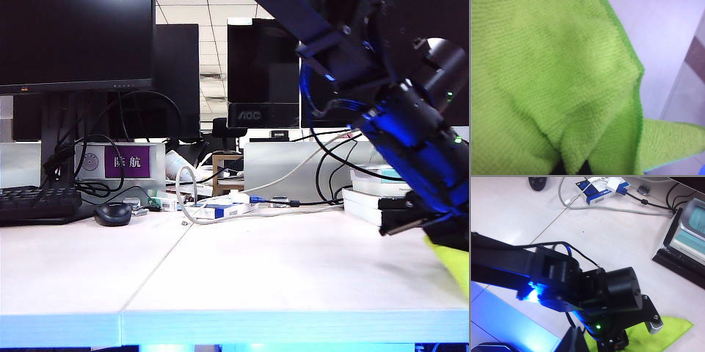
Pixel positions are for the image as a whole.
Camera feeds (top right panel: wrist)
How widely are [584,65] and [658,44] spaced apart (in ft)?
0.325

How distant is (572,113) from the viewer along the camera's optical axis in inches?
3.13

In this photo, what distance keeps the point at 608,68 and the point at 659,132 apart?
0.051 m

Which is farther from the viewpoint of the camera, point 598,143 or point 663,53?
point 663,53

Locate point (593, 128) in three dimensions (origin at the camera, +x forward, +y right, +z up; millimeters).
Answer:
(78, 1, -19)

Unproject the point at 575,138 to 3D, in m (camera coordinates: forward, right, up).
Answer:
(0.080, -0.008, -0.024)

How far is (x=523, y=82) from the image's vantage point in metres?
0.087

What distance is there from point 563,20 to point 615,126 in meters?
0.064

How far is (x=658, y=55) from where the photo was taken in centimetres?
14.9

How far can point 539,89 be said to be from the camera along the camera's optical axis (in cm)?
8.6

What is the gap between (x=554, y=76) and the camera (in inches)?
3.39

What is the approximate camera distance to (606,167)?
0.271 ft

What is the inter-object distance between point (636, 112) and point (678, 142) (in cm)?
3.3

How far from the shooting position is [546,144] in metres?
0.084

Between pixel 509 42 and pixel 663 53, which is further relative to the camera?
pixel 663 53

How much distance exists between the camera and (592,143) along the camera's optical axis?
0.262 ft
